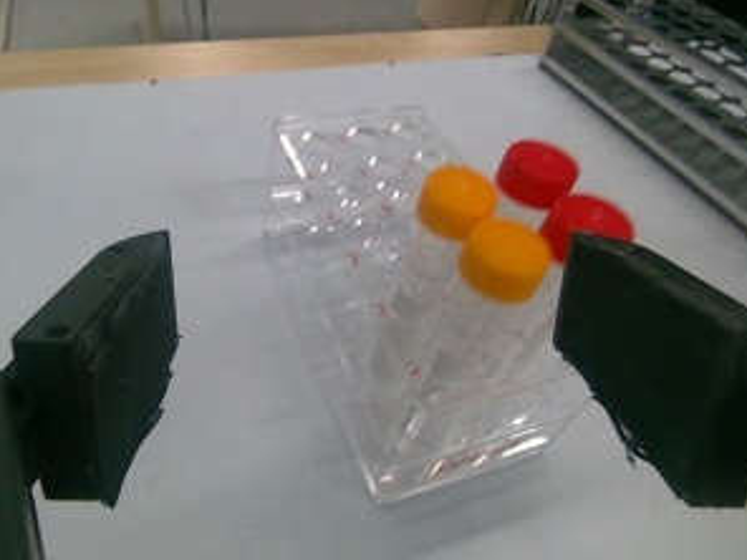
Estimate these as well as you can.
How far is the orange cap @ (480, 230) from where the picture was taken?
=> About 14.3 centimetres from the camera.
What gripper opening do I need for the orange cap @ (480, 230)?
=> Looks like 2.1 centimetres.
